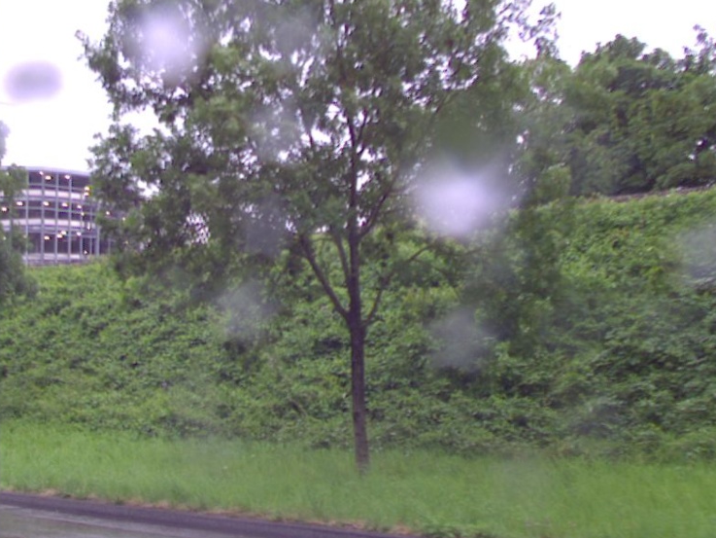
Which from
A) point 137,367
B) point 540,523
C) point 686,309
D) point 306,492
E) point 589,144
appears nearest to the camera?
point 540,523

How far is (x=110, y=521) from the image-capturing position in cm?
1234

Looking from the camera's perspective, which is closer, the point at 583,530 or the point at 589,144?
the point at 583,530

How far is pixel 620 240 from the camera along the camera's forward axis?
2405cm

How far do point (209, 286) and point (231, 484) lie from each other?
2689 mm

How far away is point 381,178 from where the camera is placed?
16.9 m

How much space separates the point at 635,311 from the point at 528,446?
206 inches

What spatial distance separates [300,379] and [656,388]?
8.06 metres

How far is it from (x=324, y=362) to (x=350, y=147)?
9828 mm

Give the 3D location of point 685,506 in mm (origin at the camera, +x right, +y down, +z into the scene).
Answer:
(3689, 2660, 11631)

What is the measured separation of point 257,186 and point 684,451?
7597 millimetres

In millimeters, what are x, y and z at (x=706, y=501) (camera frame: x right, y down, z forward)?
(3905, 2588, 11603)

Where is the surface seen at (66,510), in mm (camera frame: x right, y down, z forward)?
(-4039, 3243, 12876)

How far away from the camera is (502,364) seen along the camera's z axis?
14310 millimetres

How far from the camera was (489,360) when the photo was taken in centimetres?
1386

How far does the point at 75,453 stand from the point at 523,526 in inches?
390

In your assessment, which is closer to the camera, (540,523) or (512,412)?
(540,523)

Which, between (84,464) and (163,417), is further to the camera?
(163,417)

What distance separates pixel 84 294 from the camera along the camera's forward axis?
33.4 metres

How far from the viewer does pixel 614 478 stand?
13133 millimetres

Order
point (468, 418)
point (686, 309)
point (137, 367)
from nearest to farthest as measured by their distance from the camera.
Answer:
point (468, 418)
point (686, 309)
point (137, 367)

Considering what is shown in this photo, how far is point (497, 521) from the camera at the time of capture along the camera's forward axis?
1038cm

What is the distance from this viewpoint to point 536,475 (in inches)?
549
